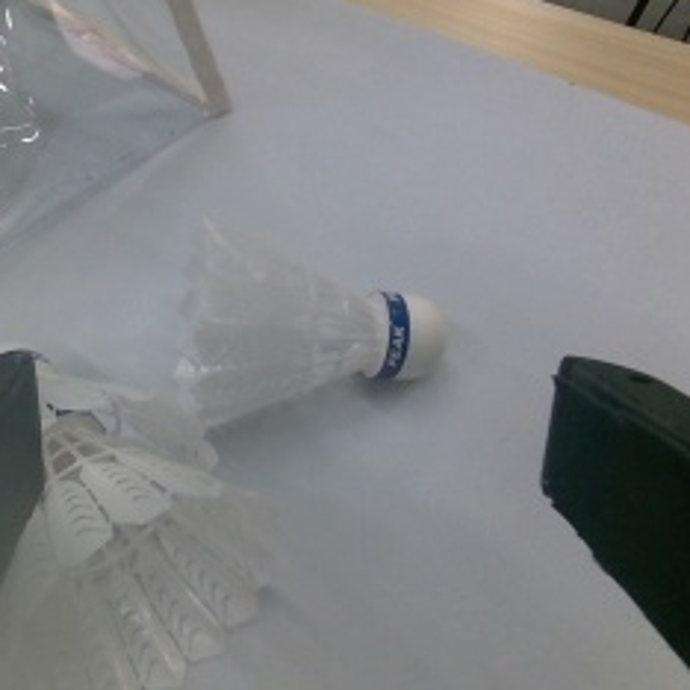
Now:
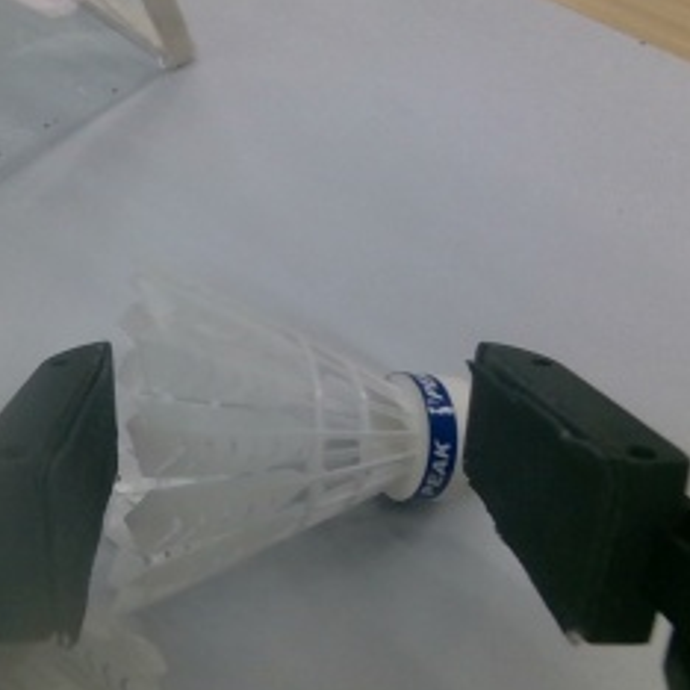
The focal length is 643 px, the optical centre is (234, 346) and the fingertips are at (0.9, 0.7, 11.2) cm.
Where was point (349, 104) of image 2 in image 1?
[347, 135]
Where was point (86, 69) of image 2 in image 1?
[150, 119]
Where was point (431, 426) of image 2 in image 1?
[392, 321]
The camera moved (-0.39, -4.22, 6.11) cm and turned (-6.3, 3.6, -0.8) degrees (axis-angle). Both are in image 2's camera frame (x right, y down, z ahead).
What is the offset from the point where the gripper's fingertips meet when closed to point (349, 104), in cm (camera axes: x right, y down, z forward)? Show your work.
Match in image 1: (347, 135)
Lens distortion: small
Corrected for the turn = (347, 135) rotated by (6.3, -3.6, 0.8) degrees = (313, 57)
Parallax in y = 57 − 104 = -47 px
Pixels from centre = 57 − 346 = -289 px
Depth = (focal length × move down − pixels from centre × move ahead) / parallax = (643 × (-4.22) − (-289) × 6.11) / (-47) = (-2713.46 − (-1765.79)) / (-47) = -947.67 / (-47) = 20.2 cm
Right of the camera = (x − centre x) × depth / focal length = (349 − 234) × 20.2 / 643 = 3.6 cm
Down from the camera = (y − centre y) × depth / focal length = (104 − 346) × 20.2 / 643 = -7.6 cm
Offset = (right, down, depth) − fingertips = (3.6, -7.6, 20.2) − (0.9, 0.7, 11.2) = (2.7, -8.3, 9.0) cm
Between the fingers? no
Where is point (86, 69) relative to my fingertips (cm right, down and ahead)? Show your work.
Match in image 1: (150, 119)
Lens distortion: small
Corrected for the turn = (150, 119) rotated by (6.3, -3.6, 0.8) degrees = (107, 31)
Parallax in y = 31 − 69 = -38 px
Pixels from centre = 31 − 346 = -315 px
Depth = (focal length × move down − pixels from centre × move ahead) / parallax = (643 × (-4.22) − (-315) × 6.11) / (-38) = (-2713.46 − (-1924.65)) / (-38) = -788.81 / (-38) = 20.8 cm
Right of the camera = (x − centre x) × depth / focal length = (86 − 234) × 20.8 / 643 = -4.8 cm
Down from the camera = (y − centre y) × depth / focal length = (69 − 346) × 20.8 / 643 = -9.0 cm
Offset = (right, down, depth) − fingertips = (-4.8, -9.0, 20.8) − (0.9, 0.7, 11.2) = (-5.7, -9.7, 9.6) cm
Between the fingers? no
